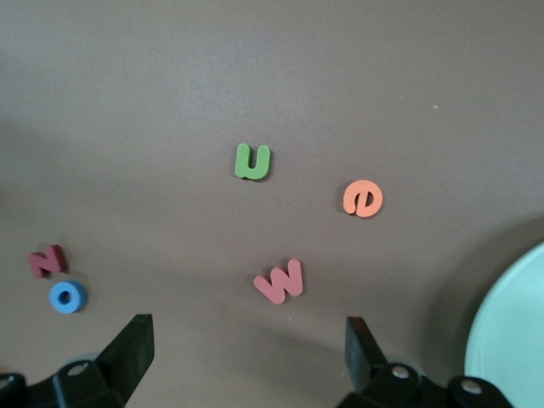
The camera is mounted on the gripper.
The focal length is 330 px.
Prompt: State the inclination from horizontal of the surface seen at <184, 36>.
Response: 0 degrees

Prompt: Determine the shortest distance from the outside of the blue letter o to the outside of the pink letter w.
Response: 13 centimeters

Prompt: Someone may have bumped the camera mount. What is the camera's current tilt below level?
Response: 83 degrees

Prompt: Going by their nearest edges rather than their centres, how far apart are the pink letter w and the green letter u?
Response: 6 centimeters

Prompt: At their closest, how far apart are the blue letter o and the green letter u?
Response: 15 centimeters

